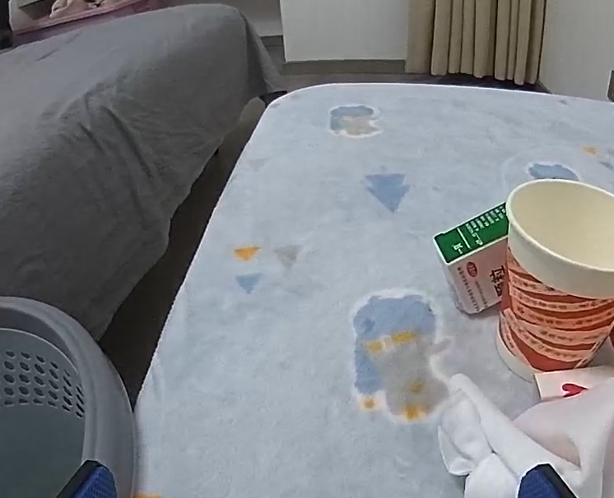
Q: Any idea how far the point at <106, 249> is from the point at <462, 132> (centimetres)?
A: 46.4
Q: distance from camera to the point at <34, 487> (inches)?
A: 13.8
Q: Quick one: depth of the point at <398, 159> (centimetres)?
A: 41.8
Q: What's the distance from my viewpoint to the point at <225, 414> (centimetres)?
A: 22.2
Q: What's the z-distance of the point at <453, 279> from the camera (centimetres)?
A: 24.8
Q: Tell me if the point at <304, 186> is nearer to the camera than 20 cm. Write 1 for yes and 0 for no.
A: 0
